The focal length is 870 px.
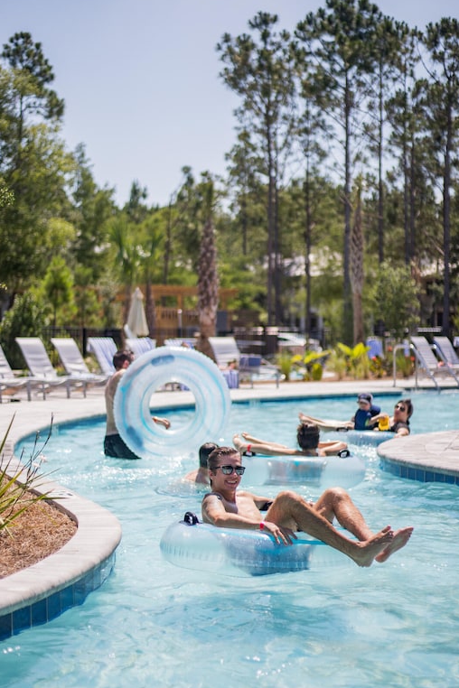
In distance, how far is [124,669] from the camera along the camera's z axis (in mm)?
4152

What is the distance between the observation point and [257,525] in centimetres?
515

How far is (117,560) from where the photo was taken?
589 cm

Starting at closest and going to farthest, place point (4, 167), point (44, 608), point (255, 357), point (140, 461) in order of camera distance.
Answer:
point (44, 608) → point (140, 461) → point (255, 357) → point (4, 167)

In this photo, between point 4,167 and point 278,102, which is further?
point 278,102

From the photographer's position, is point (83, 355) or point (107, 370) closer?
point (107, 370)

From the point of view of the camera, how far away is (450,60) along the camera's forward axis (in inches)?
1328

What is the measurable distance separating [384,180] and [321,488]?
40.7m

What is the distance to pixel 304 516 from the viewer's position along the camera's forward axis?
5089mm

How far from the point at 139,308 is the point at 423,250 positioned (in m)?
27.3

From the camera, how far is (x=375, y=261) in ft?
162

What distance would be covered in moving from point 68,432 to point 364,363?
37.5 ft

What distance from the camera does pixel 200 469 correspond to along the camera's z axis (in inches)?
302

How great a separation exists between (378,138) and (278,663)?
35.2 metres

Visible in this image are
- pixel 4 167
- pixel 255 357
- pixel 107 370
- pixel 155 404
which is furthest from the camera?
pixel 4 167

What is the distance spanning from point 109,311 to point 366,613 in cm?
3609

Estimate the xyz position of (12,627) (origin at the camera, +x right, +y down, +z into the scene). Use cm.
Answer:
(-103, 135, 414)

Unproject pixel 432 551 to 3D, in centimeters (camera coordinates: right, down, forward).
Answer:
(147, 150, 628)

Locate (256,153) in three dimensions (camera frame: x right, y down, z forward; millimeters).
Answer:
(1344, -9573, 44303)

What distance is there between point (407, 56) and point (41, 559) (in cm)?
3381

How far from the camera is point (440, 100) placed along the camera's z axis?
1376 inches

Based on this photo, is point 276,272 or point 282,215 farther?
point 282,215

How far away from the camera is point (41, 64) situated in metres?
34.8
